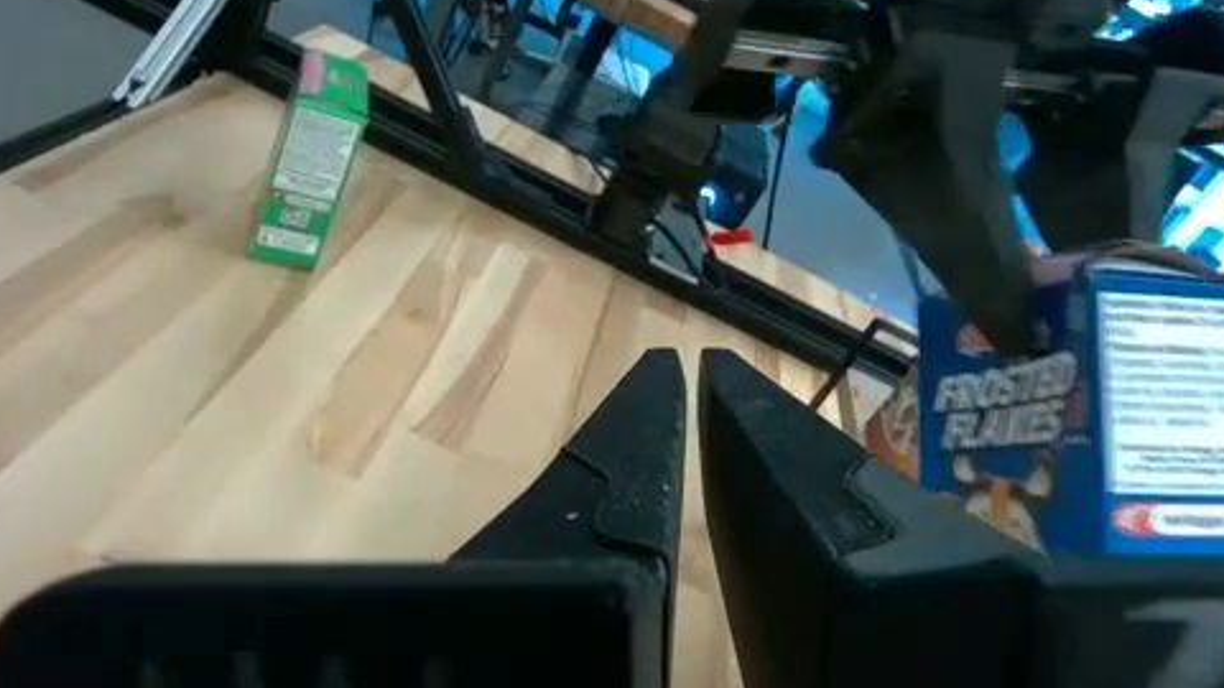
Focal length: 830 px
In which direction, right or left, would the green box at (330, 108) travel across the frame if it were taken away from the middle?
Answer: left
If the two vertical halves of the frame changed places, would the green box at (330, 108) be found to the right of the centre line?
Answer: yes
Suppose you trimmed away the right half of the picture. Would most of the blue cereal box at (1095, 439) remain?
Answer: no
